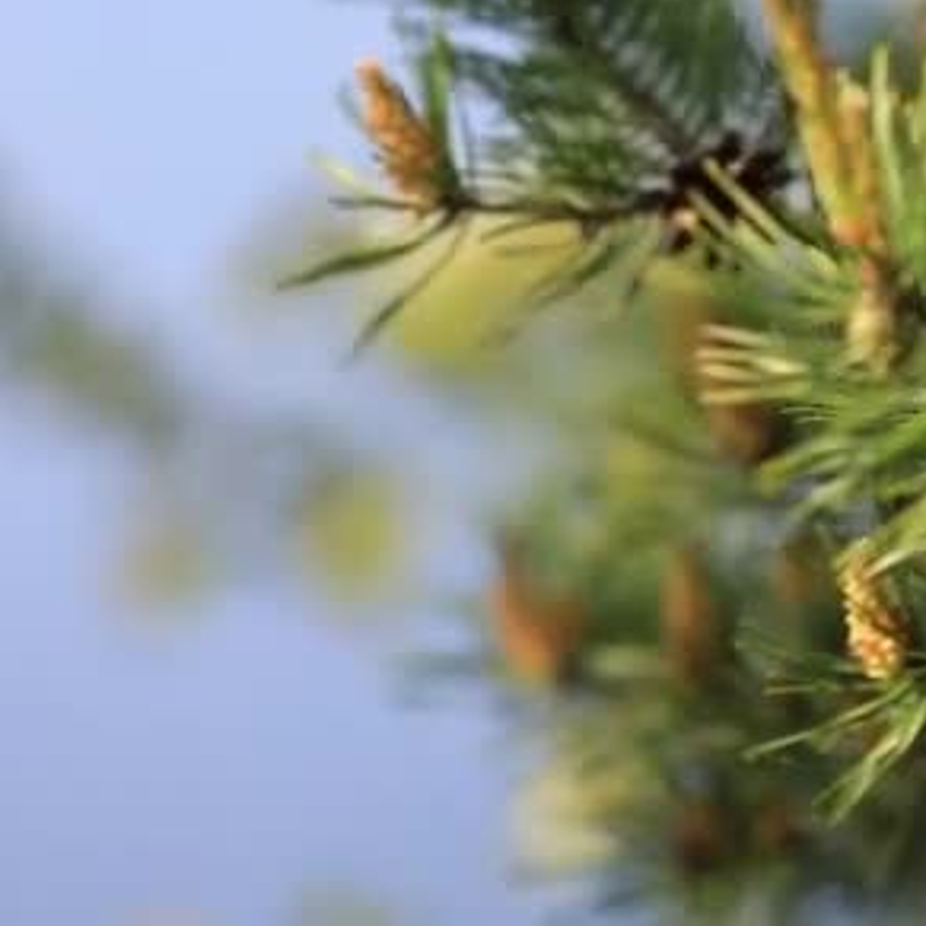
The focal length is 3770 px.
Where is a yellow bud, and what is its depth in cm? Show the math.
Position in the image: (399, 138)
Endpoints: (364, 62), (434, 205)
Size in the image = √((434 − 364)² + (205 − 62)²) = 159 px
Real size ≈ 3.8 cm
Distance = focal length × real size / size in the image = 3770 × 3.8 / 159 = 90.1 cm
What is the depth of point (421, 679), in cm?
118.2
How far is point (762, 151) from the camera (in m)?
0.959
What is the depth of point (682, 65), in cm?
97.7
